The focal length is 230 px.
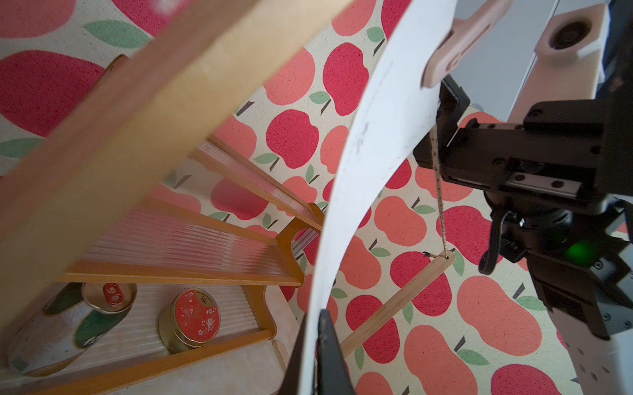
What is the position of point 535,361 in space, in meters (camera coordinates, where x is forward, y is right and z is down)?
(0.558, 0.526, 0.371)

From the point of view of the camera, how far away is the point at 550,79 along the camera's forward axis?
17.3cm

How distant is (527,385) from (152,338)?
81.6cm

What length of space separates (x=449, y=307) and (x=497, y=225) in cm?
59.9

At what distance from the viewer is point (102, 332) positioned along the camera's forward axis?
241 millimetres

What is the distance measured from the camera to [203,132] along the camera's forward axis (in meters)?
0.046

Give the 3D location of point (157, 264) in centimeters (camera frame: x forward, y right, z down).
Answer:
(27.7, -19.7, 7.7)

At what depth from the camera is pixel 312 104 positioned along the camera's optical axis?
571mm

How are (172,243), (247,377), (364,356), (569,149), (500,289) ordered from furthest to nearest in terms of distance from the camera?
(364,356) > (500,289) > (247,377) > (172,243) > (569,149)

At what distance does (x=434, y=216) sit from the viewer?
75.9 cm

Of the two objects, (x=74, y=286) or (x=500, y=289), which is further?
(x=500, y=289)

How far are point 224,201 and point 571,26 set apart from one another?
2.005 feet

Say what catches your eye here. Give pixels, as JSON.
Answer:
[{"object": "card", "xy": [375, 170]}, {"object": "string", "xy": [440, 191]}]

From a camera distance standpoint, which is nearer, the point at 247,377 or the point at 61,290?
the point at 61,290

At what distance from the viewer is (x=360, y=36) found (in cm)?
54.2

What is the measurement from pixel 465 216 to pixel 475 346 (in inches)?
13.32

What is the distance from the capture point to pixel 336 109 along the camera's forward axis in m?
0.631

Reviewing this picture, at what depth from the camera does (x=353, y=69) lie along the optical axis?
0.583m
